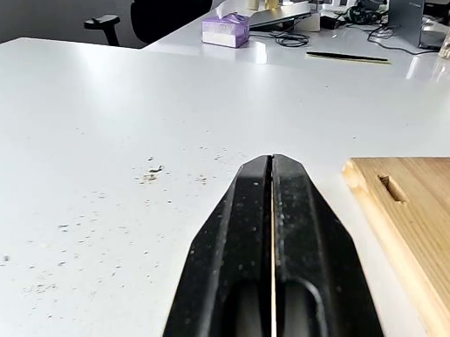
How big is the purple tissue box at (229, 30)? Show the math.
Real size ≈ 12.4 cm
Opposite edges: (202, 30), (248, 30)
Size in pixels = 248 - 202 = 46 px
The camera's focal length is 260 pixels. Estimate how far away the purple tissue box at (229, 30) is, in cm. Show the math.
Distance = focal length * real size / size in pixels = 260 * 12.4 / 46 = 70.1 cm
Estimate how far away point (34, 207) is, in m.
0.231
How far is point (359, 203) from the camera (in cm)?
26.6
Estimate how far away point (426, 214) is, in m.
0.229
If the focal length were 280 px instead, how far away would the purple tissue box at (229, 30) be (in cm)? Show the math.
Distance = focal length * real size / size in pixels = 280 * 12.4 / 46 = 75.5 cm
